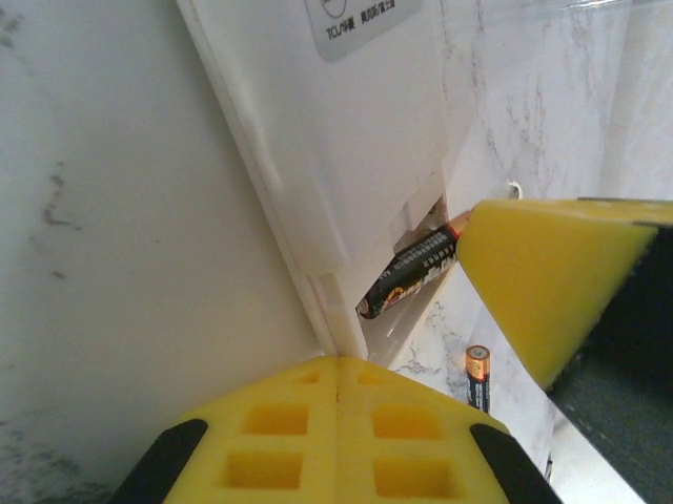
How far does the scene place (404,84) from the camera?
0.077 m

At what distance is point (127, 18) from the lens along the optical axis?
0.175 feet

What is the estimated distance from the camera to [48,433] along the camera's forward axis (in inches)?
2.09

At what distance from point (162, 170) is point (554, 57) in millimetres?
268

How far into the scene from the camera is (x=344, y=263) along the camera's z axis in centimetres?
7.1

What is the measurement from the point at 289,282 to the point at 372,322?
0.088ft

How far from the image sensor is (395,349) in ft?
0.360

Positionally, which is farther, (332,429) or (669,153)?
(669,153)

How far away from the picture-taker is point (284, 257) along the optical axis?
76 millimetres

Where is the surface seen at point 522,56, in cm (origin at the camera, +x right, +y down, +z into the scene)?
(8.9, -9.2, 19.3)

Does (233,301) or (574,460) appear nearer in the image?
(233,301)

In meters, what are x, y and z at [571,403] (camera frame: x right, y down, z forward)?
(0.044, 0.029, 0.076)

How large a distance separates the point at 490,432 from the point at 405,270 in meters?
0.044

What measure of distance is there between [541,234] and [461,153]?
7.6 centimetres

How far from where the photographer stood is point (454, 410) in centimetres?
6.7

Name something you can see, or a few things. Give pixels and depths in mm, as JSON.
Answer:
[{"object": "white remote control", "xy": [347, 137], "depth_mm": 66}]

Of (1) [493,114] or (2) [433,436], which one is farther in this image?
(1) [493,114]

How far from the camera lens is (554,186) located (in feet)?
1.006
